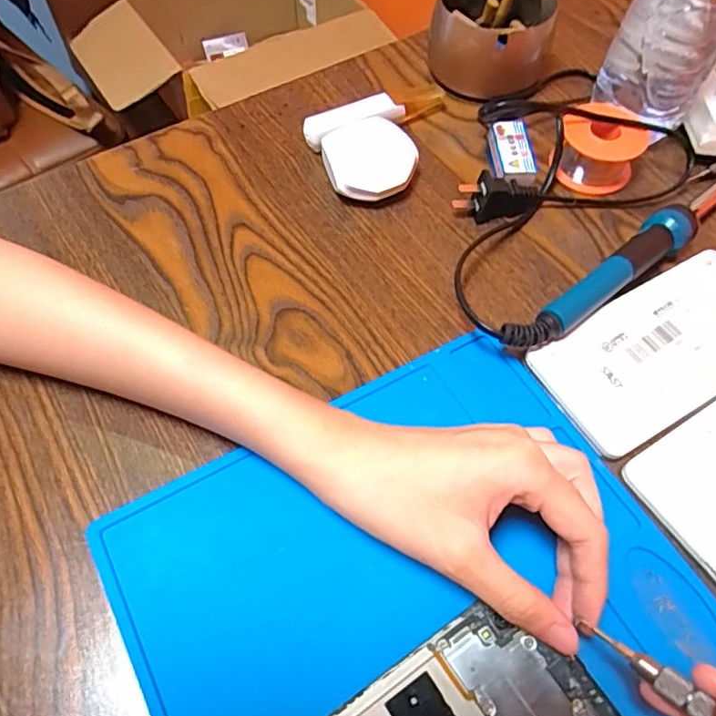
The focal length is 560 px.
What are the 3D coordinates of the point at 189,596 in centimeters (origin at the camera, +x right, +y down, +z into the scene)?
(-7.5, 10.6, 24.4)

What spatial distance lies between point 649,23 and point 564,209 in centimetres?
11.3

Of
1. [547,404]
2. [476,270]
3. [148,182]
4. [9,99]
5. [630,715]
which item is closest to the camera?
[630,715]

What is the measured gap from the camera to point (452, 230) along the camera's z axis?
360 mm

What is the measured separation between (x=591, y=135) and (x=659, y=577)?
0.272 m

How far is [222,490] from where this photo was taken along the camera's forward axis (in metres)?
0.266

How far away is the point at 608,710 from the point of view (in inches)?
8.43

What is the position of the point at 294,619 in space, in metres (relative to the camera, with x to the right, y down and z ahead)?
(-0.028, 0.115, 0.239)

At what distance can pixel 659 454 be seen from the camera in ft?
0.893

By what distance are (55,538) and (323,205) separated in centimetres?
24.6

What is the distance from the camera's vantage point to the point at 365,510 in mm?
223

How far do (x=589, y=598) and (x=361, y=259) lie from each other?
221mm

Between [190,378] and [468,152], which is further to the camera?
[468,152]

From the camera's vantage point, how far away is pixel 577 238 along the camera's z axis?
36.1 cm

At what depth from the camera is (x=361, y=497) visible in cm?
22.4

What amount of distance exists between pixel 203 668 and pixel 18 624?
83mm

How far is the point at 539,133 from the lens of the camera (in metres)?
0.421

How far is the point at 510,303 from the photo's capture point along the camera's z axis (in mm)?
331

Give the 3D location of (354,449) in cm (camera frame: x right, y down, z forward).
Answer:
(-0.1, 3.8, 22.8)

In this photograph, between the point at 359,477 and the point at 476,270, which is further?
the point at 476,270

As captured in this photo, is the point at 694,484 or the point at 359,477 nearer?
the point at 359,477

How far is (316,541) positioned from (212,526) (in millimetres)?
49

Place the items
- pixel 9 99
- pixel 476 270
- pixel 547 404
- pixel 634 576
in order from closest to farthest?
pixel 634 576
pixel 547 404
pixel 476 270
pixel 9 99
